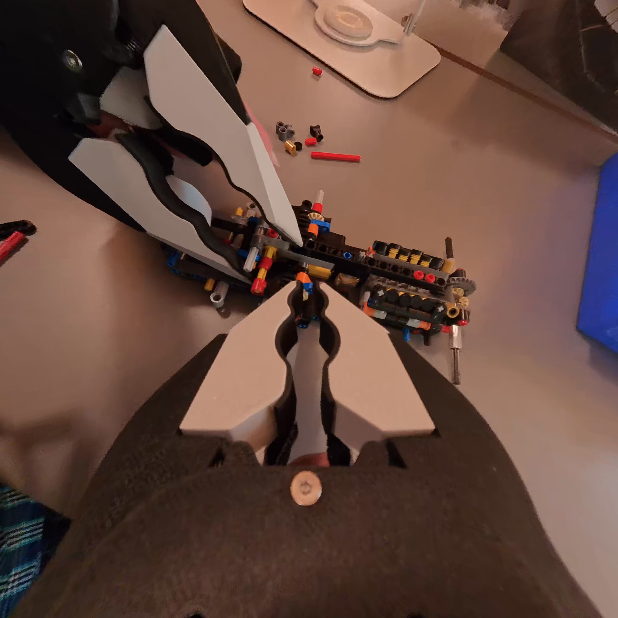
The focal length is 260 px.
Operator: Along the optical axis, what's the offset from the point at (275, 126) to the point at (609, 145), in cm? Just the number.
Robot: 10.1
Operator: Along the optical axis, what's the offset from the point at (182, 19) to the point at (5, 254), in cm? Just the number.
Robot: 6.1
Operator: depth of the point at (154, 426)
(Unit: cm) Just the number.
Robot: 6.4
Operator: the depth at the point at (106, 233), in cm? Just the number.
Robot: 17.6
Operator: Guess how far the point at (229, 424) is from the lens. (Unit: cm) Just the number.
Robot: 6.4
